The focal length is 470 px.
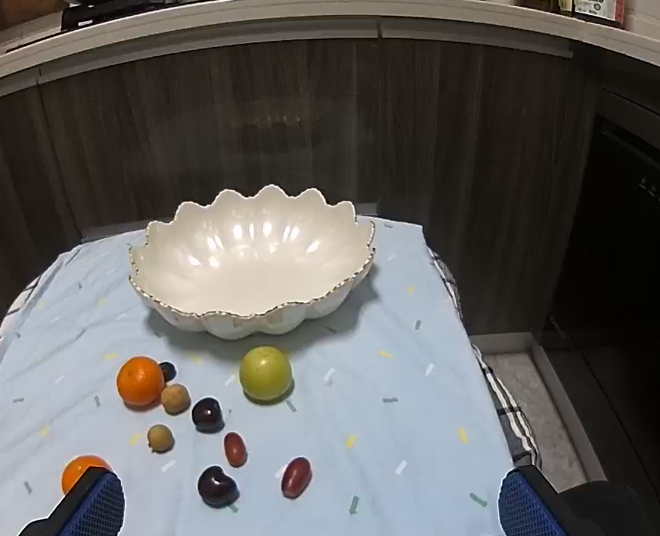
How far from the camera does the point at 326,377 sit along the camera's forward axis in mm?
432

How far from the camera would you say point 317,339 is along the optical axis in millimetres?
478

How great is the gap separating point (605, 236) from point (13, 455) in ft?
3.055

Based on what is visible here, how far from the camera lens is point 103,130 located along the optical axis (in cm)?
73.4

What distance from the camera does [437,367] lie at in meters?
0.433

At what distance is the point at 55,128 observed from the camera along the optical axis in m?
0.716

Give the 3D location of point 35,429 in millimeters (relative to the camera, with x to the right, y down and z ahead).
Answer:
(-287, 147, 368)

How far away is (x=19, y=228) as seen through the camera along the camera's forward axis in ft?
2.656

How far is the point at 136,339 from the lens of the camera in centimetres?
48.3

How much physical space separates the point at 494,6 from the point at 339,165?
0.395 m

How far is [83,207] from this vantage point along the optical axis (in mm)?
807

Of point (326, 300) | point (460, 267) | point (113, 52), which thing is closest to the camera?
point (326, 300)

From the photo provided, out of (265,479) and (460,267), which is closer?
(265,479)

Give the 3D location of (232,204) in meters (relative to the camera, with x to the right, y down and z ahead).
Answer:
(-0.134, -0.090, 0.638)

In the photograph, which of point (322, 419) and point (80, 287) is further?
point (80, 287)

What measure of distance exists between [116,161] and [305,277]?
45.7cm

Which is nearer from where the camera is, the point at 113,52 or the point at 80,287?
the point at 80,287

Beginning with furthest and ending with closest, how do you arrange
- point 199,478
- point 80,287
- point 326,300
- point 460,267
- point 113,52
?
point 460,267, point 113,52, point 80,287, point 326,300, point 199,478

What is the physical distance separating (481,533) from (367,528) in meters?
0.087

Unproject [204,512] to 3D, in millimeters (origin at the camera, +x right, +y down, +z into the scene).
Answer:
(-95, 183, 310)

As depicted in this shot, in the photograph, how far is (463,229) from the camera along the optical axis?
0.901m

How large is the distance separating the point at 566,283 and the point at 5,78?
46.03 inches

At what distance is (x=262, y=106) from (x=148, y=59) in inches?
8.30
